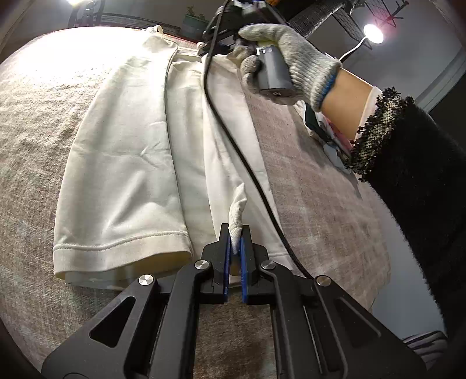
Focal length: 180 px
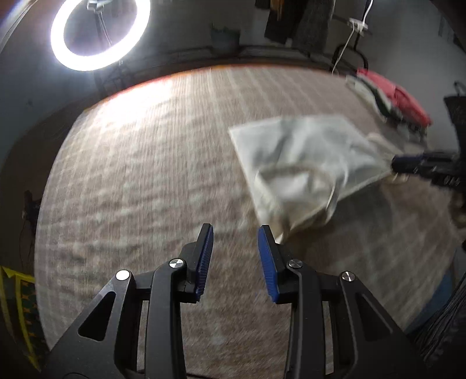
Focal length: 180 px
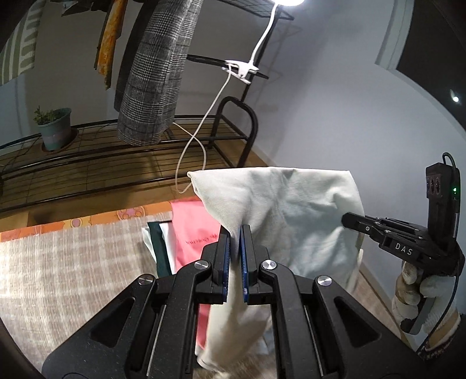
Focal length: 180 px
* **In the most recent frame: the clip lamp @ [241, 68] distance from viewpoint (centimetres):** 49.1
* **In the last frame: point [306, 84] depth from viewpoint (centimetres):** 80.1
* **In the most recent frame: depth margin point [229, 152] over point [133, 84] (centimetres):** 87.7
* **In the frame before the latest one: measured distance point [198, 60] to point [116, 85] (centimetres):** 45.9
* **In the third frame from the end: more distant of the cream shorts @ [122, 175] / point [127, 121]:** point [127, 121]
